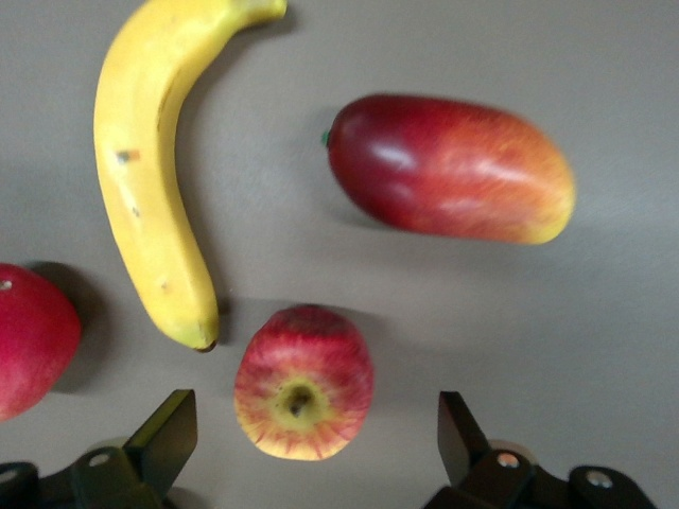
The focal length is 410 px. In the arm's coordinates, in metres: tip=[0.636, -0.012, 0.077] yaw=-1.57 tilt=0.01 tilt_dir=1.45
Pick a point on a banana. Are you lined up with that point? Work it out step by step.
Banana: at (171, 39)
Where the gripper would land: (320, 395)
Gap right in the picture ≈ -0.067 m
Gap up in the picture ≈ 0.163 m
Picture right, in the arm's axes = (cos(yaw), sin(yaw)) = (cos(-1.57), sin(-1.57)) = (0.001, -1.000)
Picture up, in the arm's axes = (-sin(yaw), cos(yaw)) = (1.000, 0.001)
Move = gap right * picture right + gap up * picture up = -0.067 * (0.001, -1.000) + 0.163 * (1.000, 0.001) = (0.163, 0.067) m
Goal = tip + move = (0.636, -0.012) + (0.163, 0.067) = (0.799, 0.055) m
Length of the move = sqrt(0.163^2 + 0.067^2) = 0.176 m
Lined up (within 0.02 m)? 0.176 >= 0.02, so no
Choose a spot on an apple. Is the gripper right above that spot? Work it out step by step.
Apple: at (302, 392)
Where the gripper would land: (320, 395)
Gap right in the picture ≈ -0.007 m
Gap up in the picture ≈ 0.000 m
Picture right, in the arm's axes = (cos(yaw), sin(yaw)) = (cos(-1.57), sin(-1.57)) = (0.001, -1.000)
Picture up, in the arm's axes = (-sin(yaw), cos(yaw)) = (1.000, 0.001)
Move = gap right * picture right + gap up * picture up = -0.007 * (0.001, -1.000) + 0.000 * (1.000, 0.001) = (0.000, 0.007) m
Goal = tip + move = (0.636, -0.012) + (0.000, 0.007) = (0.636, -0.005) m
Length of the move = sqrt(0.000^2 + 0.007^2) = 0.007 m
Lined up (within 0.02 m)? 0.007 < 0.02, so yes
